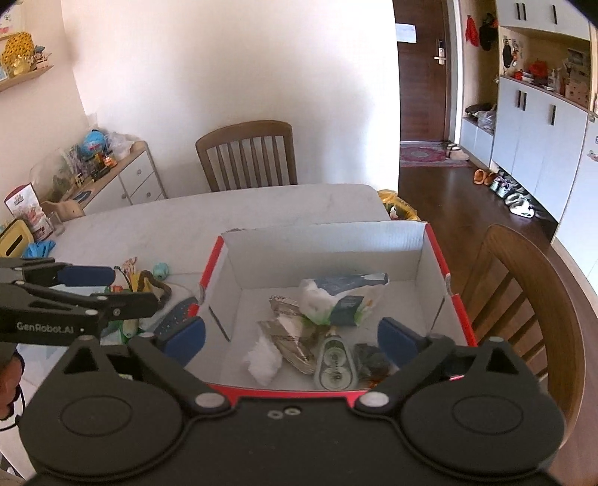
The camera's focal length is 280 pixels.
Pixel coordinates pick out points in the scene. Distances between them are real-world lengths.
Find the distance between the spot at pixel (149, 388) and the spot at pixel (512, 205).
Roughly 235.3 centimeters.

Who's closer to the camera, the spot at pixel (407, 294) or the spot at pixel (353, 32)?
The spot at pixel (407, 294) is the nearer one.

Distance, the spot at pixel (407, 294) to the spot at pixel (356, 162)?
Close to 108.8 centimeters.

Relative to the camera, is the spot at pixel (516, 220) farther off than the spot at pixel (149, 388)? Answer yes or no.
yes

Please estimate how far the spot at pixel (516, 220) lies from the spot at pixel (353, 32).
Roughly 172.7 centimeters.

